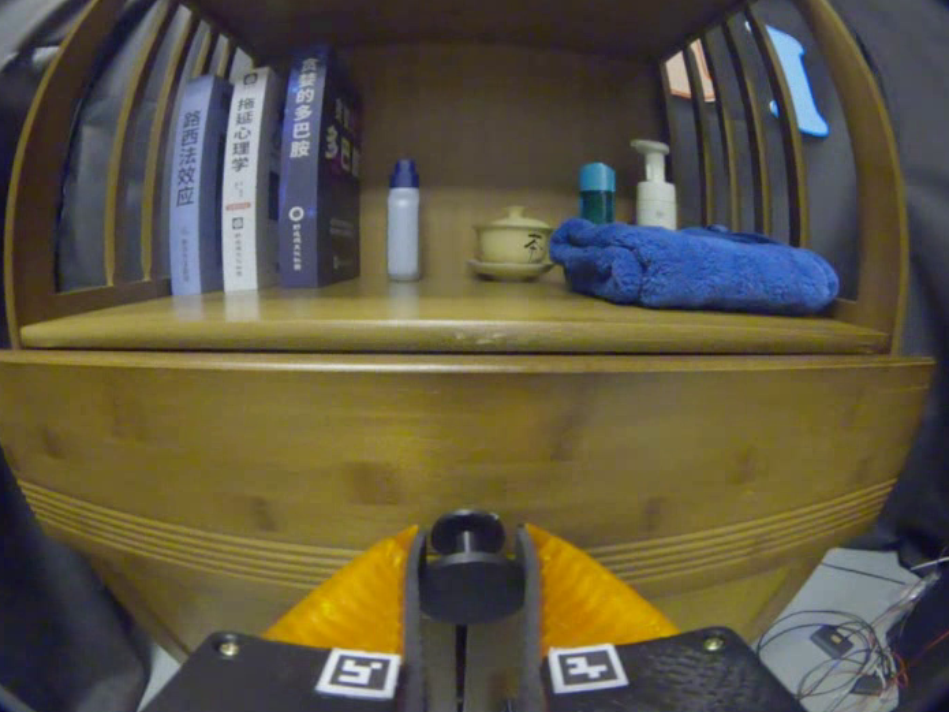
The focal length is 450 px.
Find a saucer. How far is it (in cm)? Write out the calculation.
Location: (501, 269)
Opposite edges: (472, 269), (546, 271)
Apparent size = √((546 - 472)² + (271 - 269)²) = 74 px
Real size ≈ 6.9 cm
Depth = focal length × real size / apparent size = 450 × 6.9 / 74 = 42.0 cm
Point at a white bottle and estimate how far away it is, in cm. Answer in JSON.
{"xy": [404, 181], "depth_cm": 39.7}
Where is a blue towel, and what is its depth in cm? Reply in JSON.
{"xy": [635, 265], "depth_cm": 22.9}
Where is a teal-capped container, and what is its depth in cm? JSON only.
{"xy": [593, 176], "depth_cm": 40.0}
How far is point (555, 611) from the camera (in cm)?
9.7
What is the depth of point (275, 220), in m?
0.354
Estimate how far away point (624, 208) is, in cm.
48.9
